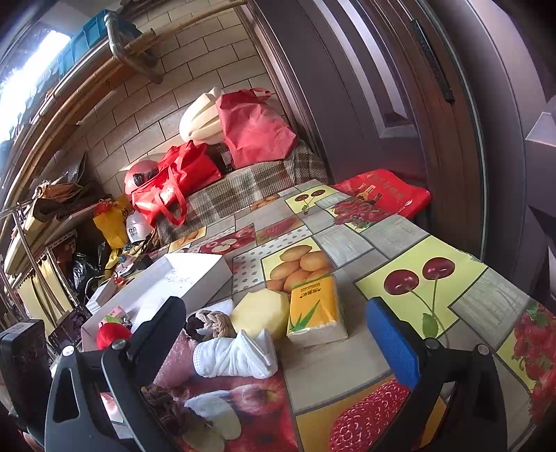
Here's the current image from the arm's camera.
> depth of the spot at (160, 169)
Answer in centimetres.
The camera is 81.7 centimetres from the spot at (160, 169).
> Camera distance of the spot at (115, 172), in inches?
About 39.6 inches.
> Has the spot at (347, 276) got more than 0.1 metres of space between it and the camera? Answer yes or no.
yes
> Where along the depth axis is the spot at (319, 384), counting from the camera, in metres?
It's 0.141 metres away.
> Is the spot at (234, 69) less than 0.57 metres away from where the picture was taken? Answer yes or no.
no
